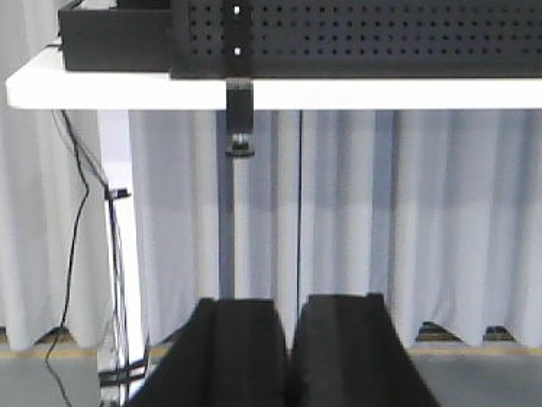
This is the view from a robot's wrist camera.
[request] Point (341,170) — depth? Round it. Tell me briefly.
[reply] The distance from the camera to point (341,170) is 158cm.
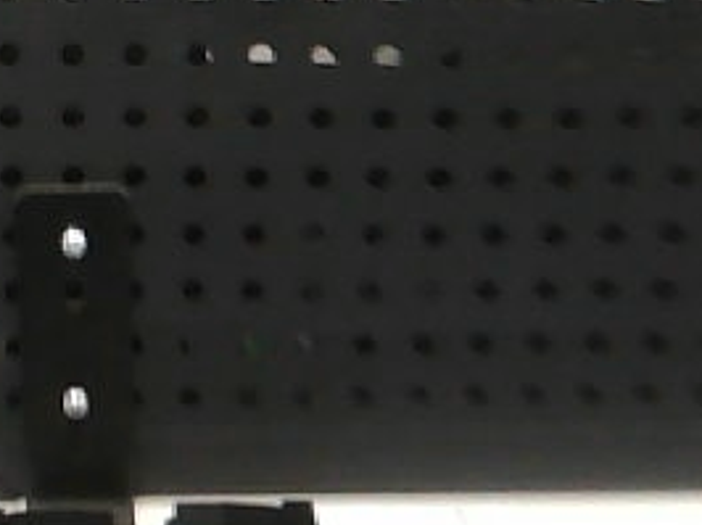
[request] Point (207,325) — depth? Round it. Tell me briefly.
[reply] The distance from the camera to point (207,325) is 35cm.
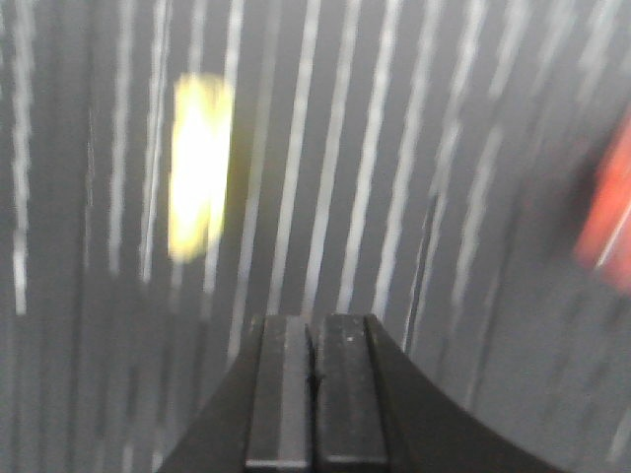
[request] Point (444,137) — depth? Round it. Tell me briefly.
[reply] The distance from the camera to point (444,137) is 20cm.
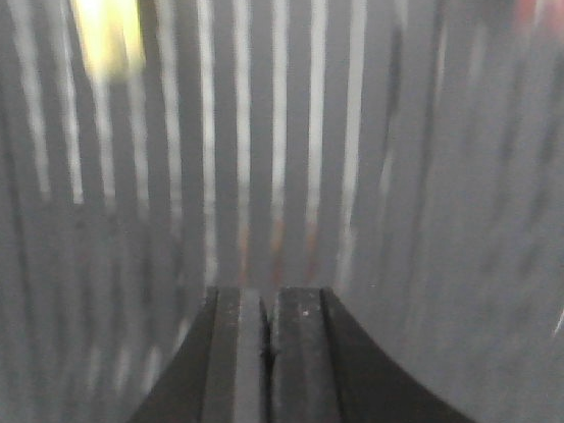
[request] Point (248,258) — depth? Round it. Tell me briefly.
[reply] The distance from the camera to point (248,258) is 25cm.
